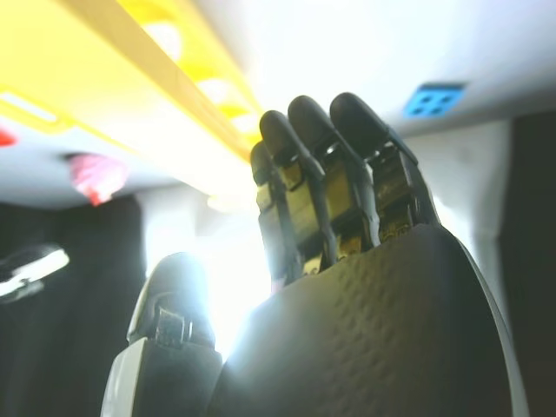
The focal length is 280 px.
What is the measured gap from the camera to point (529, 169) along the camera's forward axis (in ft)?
1.01

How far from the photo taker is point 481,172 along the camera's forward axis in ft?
1.06

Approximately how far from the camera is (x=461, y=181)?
1.072 feet

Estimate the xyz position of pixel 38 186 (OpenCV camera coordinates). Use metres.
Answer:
(-0.423, -0.049, 0.458)

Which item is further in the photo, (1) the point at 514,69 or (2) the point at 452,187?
(2) the point at 452,187

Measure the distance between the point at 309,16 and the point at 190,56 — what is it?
79 millimetres

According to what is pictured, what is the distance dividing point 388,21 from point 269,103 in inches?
4.79

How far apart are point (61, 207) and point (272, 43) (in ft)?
2.03

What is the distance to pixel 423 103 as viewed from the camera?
0.27 metres

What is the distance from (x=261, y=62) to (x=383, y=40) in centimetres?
9.1

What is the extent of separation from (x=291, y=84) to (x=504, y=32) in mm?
159

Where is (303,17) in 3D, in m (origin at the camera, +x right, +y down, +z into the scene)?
(0.006, -0.125, 0.177)

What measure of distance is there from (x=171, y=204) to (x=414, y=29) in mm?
443

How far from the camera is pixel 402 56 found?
0.700 ft

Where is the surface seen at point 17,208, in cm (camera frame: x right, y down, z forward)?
(-56.0, -1.7, 55.7)

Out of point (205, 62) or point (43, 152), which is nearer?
point (205, 62)

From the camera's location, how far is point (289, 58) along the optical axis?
21.5 centimetres

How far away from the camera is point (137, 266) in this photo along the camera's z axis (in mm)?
519

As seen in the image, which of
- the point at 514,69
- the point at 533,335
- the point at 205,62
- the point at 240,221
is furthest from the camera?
the point at 240,221

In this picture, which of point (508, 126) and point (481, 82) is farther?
point (508, 126)

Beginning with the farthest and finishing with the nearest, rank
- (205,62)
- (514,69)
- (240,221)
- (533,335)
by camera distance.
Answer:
(240,221) > (533,335) > (514,69) > (205,62)

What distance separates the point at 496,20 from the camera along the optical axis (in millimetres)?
183

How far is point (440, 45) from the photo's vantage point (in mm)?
203
